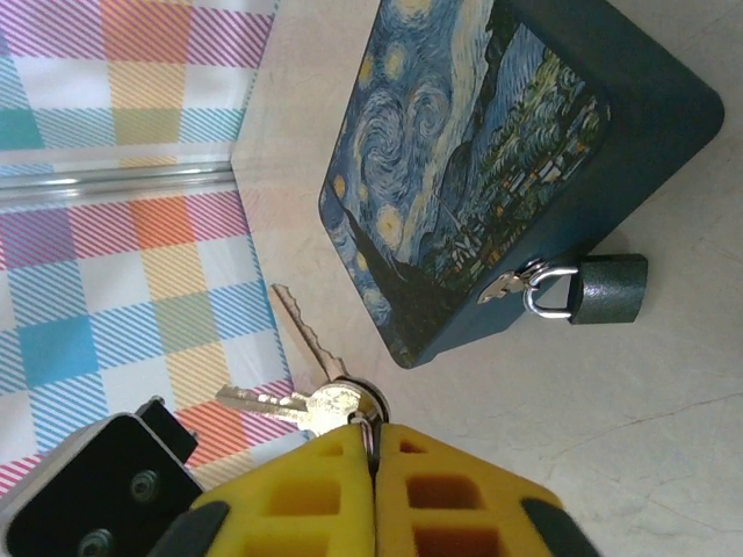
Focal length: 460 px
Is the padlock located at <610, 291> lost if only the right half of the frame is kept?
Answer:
no
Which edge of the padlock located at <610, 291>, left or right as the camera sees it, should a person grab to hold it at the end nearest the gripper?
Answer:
left
